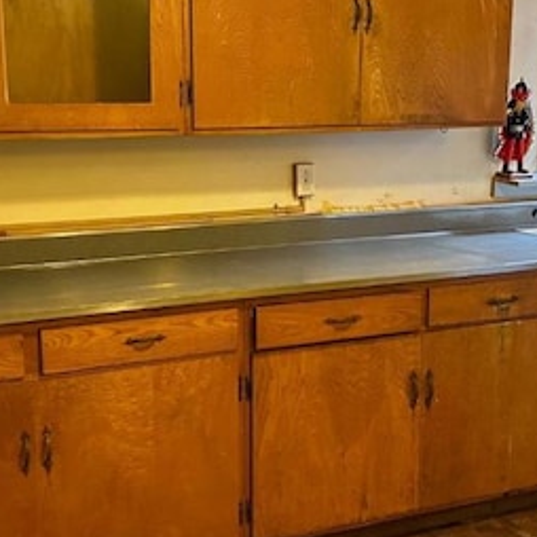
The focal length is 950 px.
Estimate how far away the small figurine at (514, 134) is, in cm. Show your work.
Edges: (523, 80), (509, 175)
Real size ≈ 34.8 cm
Size in pixels = √((523 - 509)² + (175 - 80)²) = 96 px
Distance from the camera = focal length × real size / size in pixels = 950 × 34.8 / 96 = 344.4 cm
